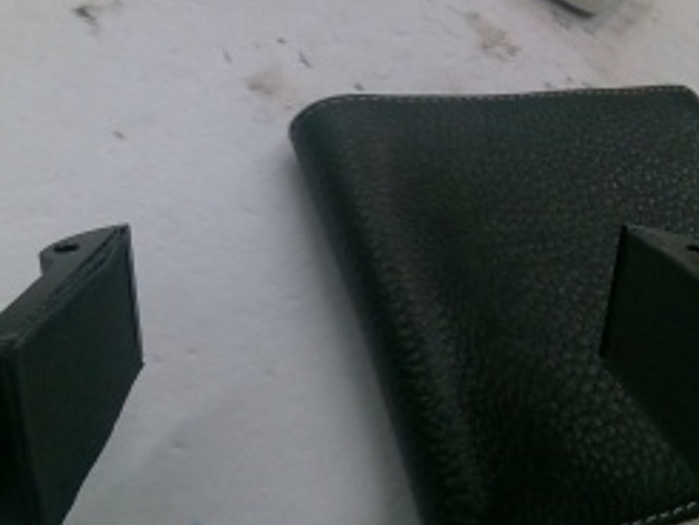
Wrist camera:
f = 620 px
- What is the distance between the black leather wallet at x=552, y=326 and point x=315, y=389, measured point to point, in centimeters? Round it.
- Between the black leather wallet at x=552, y=326 and point x=315, y=389, the distance is 5 centimeters.
- Find the real distance, not the image one, between point x=300, y=506 and point x=651, y=69. Use centimeters. Round it.
- The actual distance between point x=300, y=506 and point x=651, y=69 is close to 17 centimeters.
- Where along the depth axis is the black leather wallet at x=552, y=326, counting from the camera, in centimeters? Round it.
- As far as I can tell, the black leather wallet at x=552, y=326 is 12 centimeters from the camera.
- Looking at this photo, would you say point x=69, y=67 is nearer to the camera than point x=300, y=506? (Y/N)
- N
